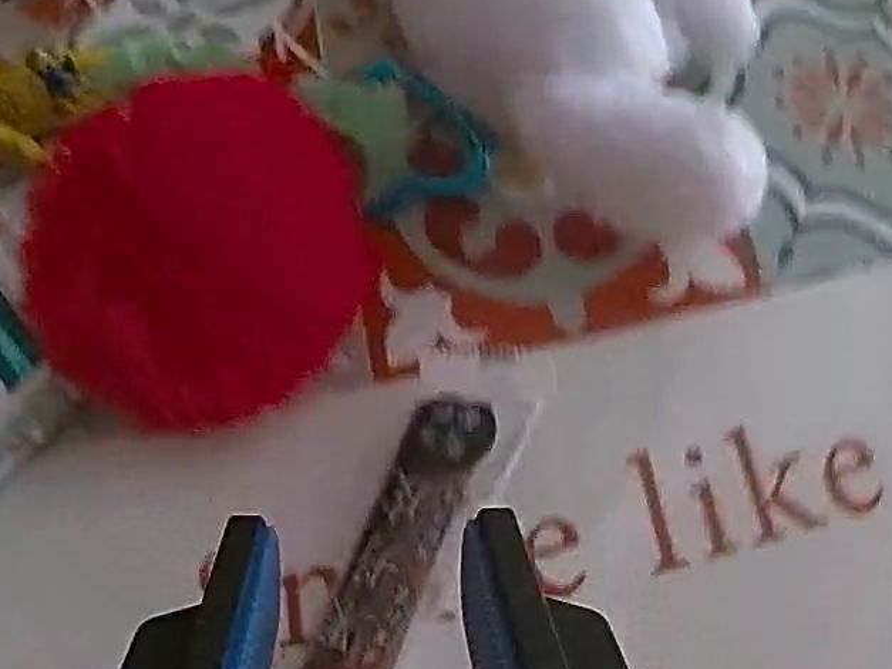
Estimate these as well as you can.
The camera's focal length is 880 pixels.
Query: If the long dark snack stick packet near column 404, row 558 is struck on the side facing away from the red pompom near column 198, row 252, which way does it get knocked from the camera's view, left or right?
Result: left
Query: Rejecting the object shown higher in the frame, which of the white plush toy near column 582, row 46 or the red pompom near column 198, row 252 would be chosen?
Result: the red pompom
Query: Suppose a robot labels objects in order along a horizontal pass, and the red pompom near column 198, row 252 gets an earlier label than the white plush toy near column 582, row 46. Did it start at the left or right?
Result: left
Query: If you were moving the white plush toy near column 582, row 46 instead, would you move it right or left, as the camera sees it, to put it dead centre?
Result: left
